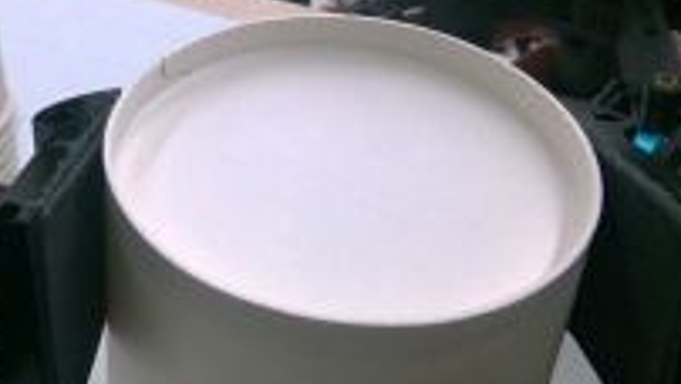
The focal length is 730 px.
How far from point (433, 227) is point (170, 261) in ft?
0.097

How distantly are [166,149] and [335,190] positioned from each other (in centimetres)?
2.1

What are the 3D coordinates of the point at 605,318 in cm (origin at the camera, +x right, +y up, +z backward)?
(3.2, -1.5, -9.4)

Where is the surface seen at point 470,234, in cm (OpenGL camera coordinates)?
(1.4, -0.5, -8.4)

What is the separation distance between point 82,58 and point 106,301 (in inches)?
15.87

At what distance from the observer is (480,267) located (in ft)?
0.264

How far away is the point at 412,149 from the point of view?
0.093 metres

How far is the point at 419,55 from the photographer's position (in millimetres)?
111

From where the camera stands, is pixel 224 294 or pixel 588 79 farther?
pixel 588 79

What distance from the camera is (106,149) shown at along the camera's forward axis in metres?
0.082

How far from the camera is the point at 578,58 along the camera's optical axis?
0.246 meters

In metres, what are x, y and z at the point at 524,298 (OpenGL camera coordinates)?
(0.018, -0.010, -0.075)

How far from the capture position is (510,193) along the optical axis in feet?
0.293

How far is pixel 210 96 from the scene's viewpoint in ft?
0.316

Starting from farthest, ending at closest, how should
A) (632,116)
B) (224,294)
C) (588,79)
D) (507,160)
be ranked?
1. (588,79)
2. (632,116)
3. (507,160)
4. (224,294)

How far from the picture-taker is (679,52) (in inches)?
8.72

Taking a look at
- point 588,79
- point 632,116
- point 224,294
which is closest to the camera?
point 224,294

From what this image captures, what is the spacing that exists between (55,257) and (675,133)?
171mm

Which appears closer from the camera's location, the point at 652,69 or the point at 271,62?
the point at 271,62

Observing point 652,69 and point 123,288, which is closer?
point 123,288

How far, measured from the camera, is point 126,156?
0.281ft

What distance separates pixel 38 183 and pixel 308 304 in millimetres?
32

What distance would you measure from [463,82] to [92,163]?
53mm
